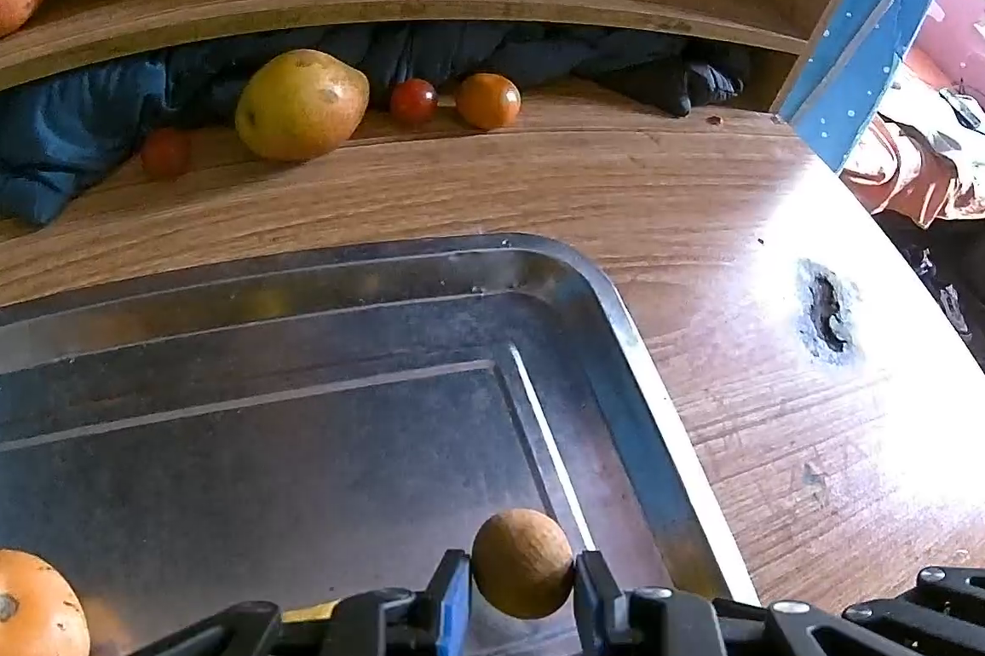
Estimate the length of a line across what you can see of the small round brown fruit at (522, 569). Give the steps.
Physical size ≈ 2.7 cm
Edges: (522, 508), (522, 619)
Size in pixels = 619 − 508 = 111 px
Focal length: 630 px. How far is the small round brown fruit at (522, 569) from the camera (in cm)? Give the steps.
Distance from the camera = focal length × physical size ÷ size in pixels = 630 × 2.7 ÷ 111 = 15.3 cm
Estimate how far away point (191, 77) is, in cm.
23.5
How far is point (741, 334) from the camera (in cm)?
27.3
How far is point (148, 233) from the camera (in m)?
0.226
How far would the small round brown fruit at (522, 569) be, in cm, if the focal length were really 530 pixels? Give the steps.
Distance from the camera = focal length × physical size ÷ size in pixels = 530 × 2.7 ÷ 111 = 12.9 cm
